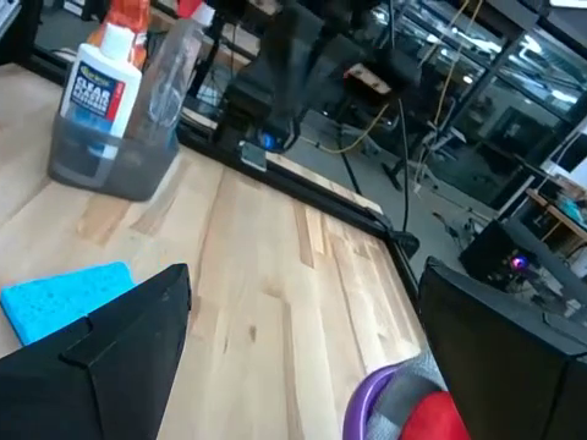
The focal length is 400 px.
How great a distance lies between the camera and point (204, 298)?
1.371ft

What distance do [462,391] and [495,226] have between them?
156.34 inches

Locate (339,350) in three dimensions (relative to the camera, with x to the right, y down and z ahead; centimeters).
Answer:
(5.3, 15.2, 46.9)

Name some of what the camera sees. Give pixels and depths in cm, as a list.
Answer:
- sponge (67, 300): 30.9 cm

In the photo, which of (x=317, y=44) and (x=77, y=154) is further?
(x=77, y=154)

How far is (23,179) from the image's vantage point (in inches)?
16.33

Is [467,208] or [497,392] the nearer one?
[497,392]

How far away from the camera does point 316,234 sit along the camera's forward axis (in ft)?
2.237

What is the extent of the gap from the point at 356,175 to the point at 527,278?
1820 millimetres

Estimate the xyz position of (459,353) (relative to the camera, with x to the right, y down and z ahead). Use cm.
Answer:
(3.6, 2.9, 8.8)

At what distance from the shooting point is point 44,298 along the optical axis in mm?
300

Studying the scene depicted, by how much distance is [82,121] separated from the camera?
41.2 cm

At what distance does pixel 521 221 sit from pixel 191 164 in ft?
12.478

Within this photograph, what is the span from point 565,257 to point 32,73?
3.771 metres

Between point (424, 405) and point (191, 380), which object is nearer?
point (424, 405)

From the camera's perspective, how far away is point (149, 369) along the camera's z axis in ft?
0.256

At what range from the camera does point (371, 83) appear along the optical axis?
34.8 cm

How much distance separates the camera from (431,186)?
539.1cm
